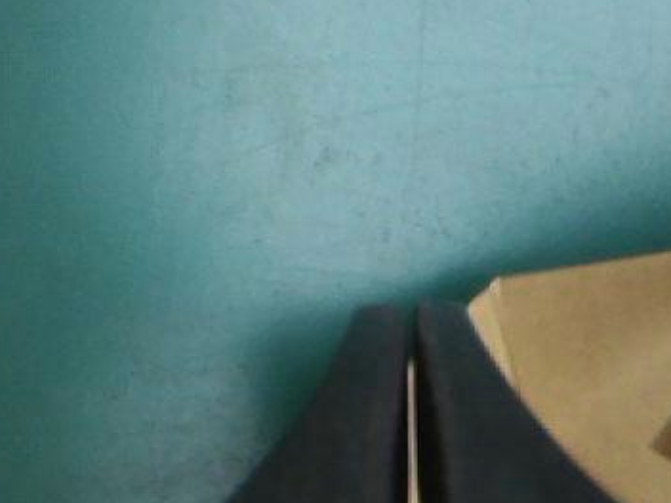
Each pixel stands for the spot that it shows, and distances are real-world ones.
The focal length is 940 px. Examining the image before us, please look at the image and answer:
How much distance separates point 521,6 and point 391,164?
8.0 cm

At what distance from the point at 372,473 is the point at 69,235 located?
0.247 metres

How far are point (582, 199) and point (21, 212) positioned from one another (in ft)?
0.651

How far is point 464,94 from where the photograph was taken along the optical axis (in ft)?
1.123

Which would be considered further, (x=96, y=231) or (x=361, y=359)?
(x=96, y=231)

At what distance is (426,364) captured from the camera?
101mm

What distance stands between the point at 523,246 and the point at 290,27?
11.8 cm

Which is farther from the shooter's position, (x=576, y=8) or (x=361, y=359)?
(x=576, y=8)

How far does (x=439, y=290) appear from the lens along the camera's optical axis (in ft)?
1.124

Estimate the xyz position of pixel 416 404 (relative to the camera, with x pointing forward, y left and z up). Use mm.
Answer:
(108, -9, -17)

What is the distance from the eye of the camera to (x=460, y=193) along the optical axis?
34.3 cm

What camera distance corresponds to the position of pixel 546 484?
79 mm

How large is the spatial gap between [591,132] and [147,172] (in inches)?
6.54

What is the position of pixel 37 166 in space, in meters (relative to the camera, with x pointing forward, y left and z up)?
(0.309, 0.095, 0.028)

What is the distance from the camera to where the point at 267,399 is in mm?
330

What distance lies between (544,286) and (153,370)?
5.50 inches

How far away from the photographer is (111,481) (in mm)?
319

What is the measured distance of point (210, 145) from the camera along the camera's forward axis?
1.053 ft

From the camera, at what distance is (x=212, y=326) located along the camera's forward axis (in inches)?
12.77

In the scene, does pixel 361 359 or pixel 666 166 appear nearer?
pixel 361 359

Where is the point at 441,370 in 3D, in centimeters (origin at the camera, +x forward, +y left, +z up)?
(9.8, -1.1, -1.2)
